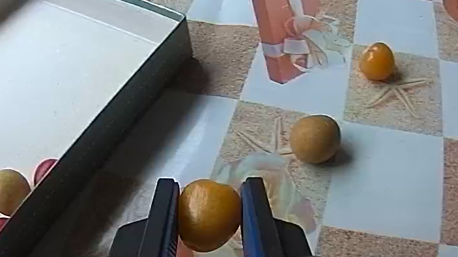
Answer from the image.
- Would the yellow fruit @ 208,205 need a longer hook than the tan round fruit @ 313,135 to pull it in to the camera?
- No
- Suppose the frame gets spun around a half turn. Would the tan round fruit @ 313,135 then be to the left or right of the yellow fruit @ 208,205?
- Left
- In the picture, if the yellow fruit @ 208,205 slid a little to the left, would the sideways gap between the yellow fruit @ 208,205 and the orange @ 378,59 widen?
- Yes
